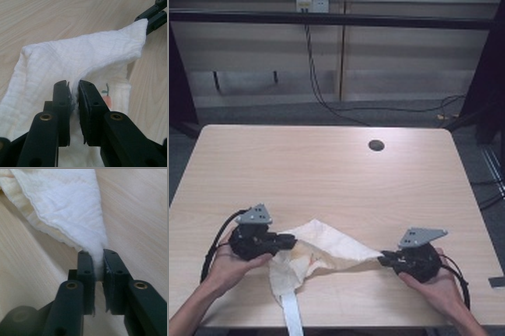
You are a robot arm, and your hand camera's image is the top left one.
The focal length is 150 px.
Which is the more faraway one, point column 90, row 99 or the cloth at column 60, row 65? The cloth at column 60, row 65
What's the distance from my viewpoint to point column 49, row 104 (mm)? Approximately 84 mm
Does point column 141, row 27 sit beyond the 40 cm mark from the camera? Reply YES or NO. NO
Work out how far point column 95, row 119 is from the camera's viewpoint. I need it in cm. Approximately 7.7 cm
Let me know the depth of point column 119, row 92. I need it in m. Approximately 0.185 m
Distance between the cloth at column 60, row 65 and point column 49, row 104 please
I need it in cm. Approximately 8.3 cm
